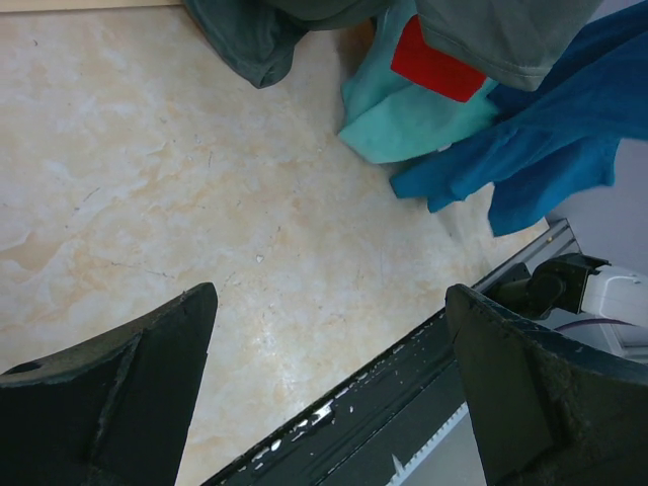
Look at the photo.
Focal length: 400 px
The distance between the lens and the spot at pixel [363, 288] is 496 millimeters.
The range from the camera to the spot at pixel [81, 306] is 334 millimeters.
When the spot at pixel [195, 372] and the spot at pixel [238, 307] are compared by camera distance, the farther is the spot at pixel [238, 307].
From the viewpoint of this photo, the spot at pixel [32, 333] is 312 millimeters away.
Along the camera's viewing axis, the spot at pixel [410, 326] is 521 millimeters out.
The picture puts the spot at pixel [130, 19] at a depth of 418 millimeters.
